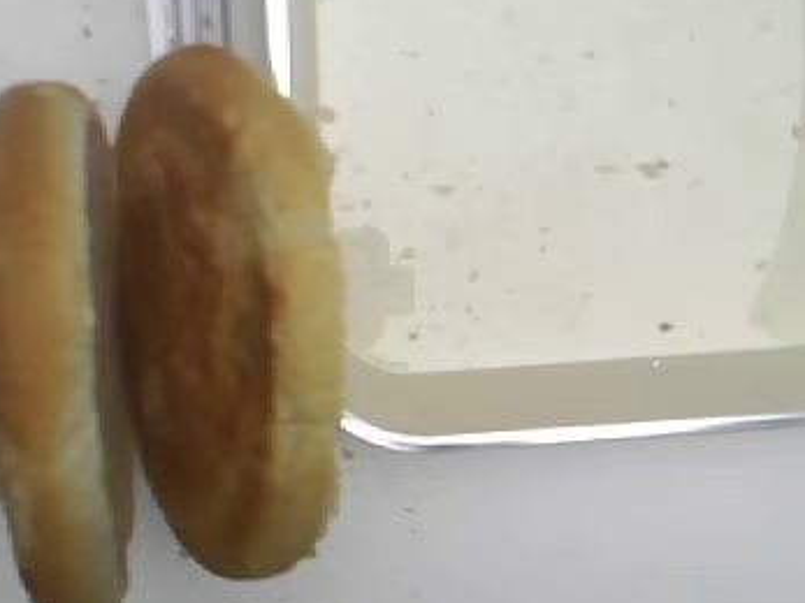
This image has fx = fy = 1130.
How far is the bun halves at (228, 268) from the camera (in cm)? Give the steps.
Physical size ≈ 8.4 cm
Endpoints: (218, 48), (244, 578)
Apparent size = √((244 − 218)² + (578 − 48)²) = 531 px
Distance from the camera = focal length × physical size / apparent size = 1130 × 8.4 / 531 = 17.9 cm
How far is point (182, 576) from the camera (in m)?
0.258
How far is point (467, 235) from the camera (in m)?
0.238
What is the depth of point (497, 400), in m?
0.237
